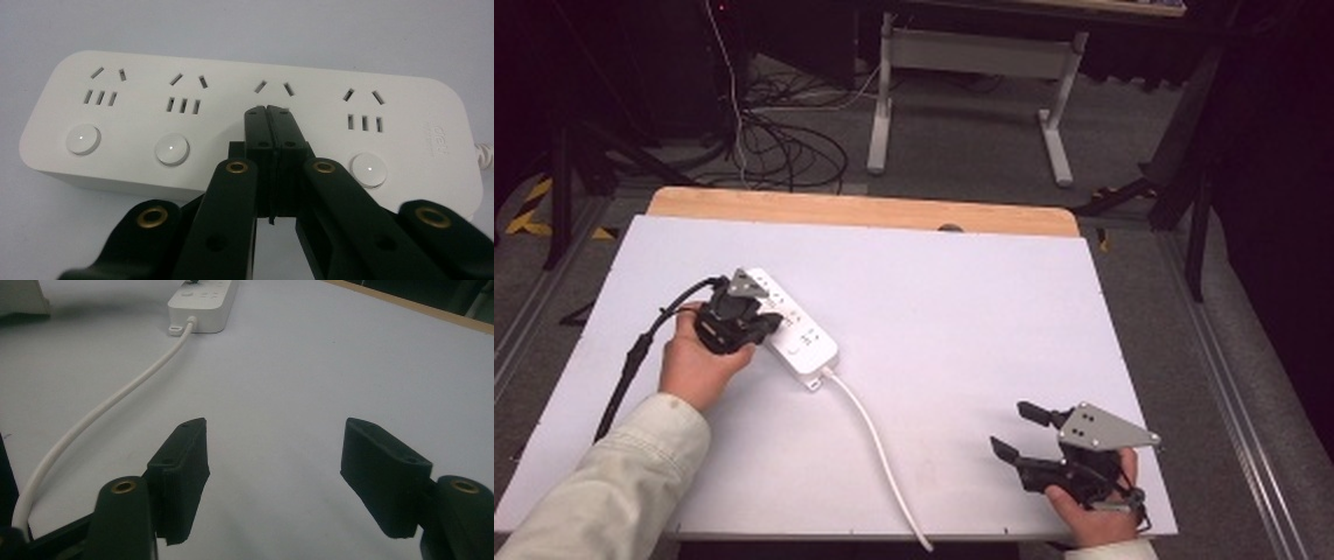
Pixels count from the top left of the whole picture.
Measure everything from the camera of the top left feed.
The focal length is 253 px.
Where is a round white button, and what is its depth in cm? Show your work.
Pixel: (82, 139)
Opposite edges: (75, 155), (90, 125)
Apparent size = √((90 - 75)² + (155 - 125)²) = 34 px
Physical size ≈ 1.4 cm
Depth = focal length · physical size / apparent size = 253 · 1.4 / 34 = 10.4 cm
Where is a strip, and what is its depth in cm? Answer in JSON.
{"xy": [223, 116], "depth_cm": 11.8}
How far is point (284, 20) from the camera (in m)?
0.181
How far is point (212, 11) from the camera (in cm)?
18.7
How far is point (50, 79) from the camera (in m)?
0.127
